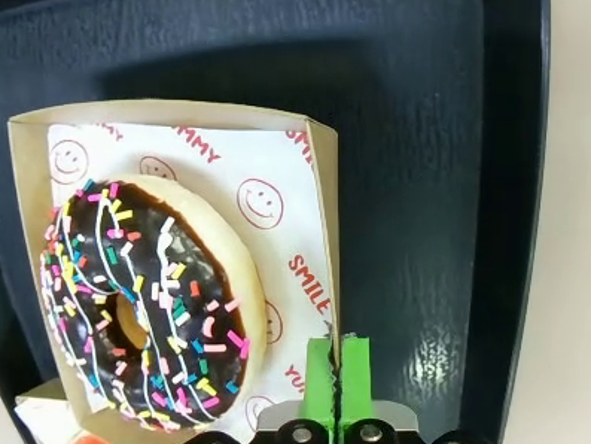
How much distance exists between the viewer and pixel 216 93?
0.212 m

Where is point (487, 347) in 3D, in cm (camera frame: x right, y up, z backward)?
(8.6, -5.7, -22.8)

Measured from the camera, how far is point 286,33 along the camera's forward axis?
0.198 metres

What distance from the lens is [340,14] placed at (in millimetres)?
191

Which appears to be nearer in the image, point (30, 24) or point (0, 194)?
point (30, 24)

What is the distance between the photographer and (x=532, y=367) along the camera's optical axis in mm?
245

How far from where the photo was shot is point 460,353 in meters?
0.243

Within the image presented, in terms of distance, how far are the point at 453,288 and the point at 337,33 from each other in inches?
4.67

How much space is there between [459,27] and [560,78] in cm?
4.6

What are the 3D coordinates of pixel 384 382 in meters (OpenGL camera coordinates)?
(0.044, -0.079, -0.257)

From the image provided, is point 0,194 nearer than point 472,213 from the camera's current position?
No

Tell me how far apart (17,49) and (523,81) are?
8.49 inches

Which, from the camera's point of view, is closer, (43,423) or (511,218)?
(511,218)

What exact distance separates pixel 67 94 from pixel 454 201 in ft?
0.572

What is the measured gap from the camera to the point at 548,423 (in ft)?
0.849

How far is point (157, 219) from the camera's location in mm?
144

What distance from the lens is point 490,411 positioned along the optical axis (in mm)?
234

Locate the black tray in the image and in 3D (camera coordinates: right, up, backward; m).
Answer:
(445,79), at (0.056, 0.054, -0.193)
